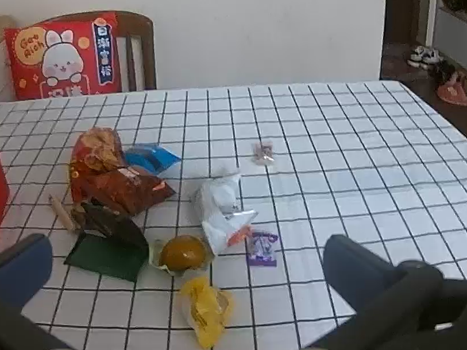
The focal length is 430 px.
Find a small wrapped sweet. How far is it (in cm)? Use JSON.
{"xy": [264, 154], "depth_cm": 59.4}
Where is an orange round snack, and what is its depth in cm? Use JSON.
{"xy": [182, 252], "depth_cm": 40.8}
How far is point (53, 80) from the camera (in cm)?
124.3
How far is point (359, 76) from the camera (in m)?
1.47
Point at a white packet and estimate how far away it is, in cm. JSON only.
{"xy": [220, 206], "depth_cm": 46.2}
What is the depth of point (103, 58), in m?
1.28
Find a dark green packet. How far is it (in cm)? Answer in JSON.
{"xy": [108, 255], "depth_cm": 43.1}
